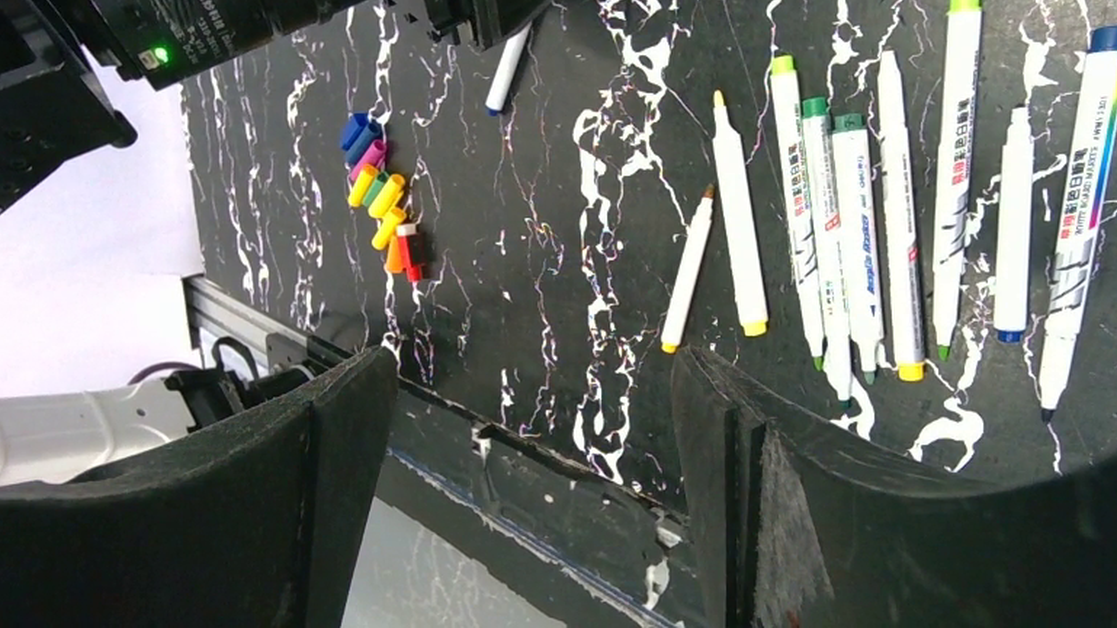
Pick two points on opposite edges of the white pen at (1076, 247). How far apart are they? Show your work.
True span ≈ 13.5 cm
Edge pixels: (1048, 422), (1112, 26)
Span in pixels = √((1112 − 1048)² + (422 − 26)²) = 401 px
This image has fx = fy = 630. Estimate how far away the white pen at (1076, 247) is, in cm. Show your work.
Depth = focal length × true span / span in pixels = 630 × 13.5 / 401 = 21.2 cm
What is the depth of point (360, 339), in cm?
53.8
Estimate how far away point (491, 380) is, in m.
0.435
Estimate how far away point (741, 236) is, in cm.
28.9
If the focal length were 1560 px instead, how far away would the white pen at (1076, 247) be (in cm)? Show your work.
Depth = focal length × true span / span in pixels = 1560 × 13.5 / 401 = 52.5 cm
